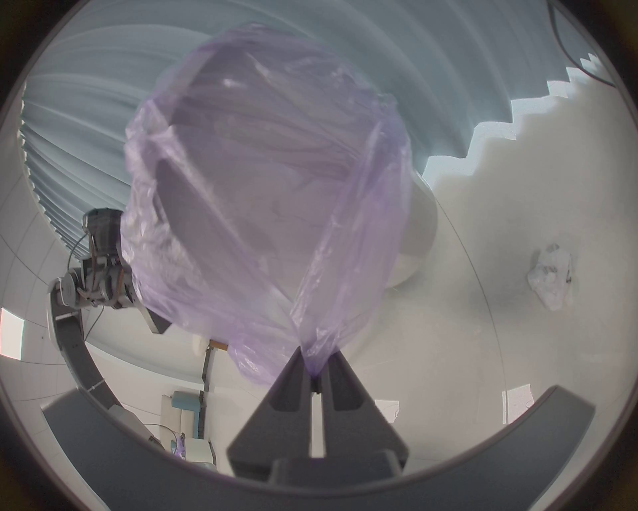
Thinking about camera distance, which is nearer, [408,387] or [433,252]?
[408,387]

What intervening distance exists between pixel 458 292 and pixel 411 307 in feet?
0.413

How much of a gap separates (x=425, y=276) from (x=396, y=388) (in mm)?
294

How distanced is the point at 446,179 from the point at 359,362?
61.2 cm

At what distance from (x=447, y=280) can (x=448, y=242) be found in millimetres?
100

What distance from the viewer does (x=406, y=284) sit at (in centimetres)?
43.8

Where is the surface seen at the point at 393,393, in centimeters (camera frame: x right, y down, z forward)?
(18.8, 34.6, 33.9)

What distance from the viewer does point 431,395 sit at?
0.266m

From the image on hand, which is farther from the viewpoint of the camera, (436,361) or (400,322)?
(400,322)

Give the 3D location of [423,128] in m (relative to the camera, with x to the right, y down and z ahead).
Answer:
(0.303, -0.366, 0.380)

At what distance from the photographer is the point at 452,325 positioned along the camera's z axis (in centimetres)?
30.3

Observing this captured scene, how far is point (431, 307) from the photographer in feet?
1.175

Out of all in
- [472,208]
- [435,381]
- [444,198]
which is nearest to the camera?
[435,381]

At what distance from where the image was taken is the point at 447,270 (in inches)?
14.01

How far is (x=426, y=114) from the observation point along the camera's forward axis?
0.328m

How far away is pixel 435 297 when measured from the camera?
35.9cm

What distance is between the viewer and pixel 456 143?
1.159 feet

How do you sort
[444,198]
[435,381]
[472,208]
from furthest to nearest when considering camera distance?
[444,198], [472,208], [435,381]

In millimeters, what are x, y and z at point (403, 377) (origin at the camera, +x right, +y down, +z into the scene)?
(208, 297, 341)

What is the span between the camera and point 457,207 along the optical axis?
37.4 cm

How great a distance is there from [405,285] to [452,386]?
0.900 ft

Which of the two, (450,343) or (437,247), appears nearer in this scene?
(450,343)

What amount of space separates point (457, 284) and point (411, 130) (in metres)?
0.440
